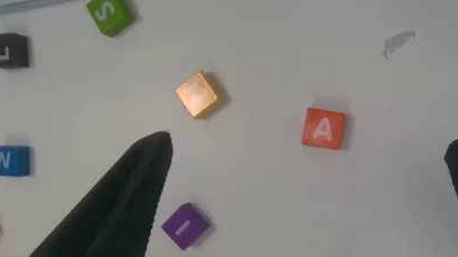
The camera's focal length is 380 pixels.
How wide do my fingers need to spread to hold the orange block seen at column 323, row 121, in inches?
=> 1.2in.
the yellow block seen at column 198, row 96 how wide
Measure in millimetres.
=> 29mm.
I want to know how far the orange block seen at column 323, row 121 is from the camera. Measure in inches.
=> 11.7in.
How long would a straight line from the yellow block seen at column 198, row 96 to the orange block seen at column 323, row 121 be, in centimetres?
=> 10.7cm.
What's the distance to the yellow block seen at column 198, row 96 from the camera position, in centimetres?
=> 31.4cm.
